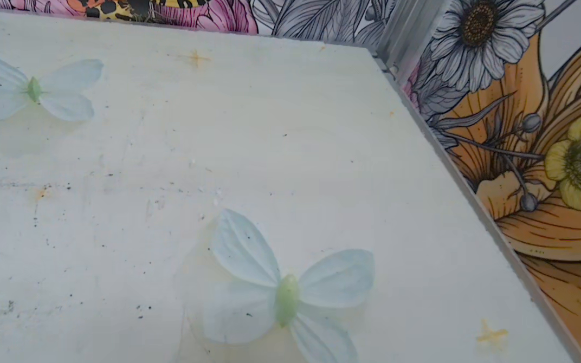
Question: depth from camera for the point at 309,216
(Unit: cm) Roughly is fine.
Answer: 25 centimeters, roughly.

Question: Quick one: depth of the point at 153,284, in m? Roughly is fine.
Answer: Roughly 0.19 meters from the viewpoint.

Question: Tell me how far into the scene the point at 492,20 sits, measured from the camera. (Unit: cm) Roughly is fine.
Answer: About 40 centimeters.

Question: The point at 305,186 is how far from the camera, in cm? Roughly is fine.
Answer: About 27 centimeters.

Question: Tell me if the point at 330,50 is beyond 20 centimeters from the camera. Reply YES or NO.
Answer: YES

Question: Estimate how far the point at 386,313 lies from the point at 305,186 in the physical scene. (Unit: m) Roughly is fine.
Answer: It comes to 0.09 meters.

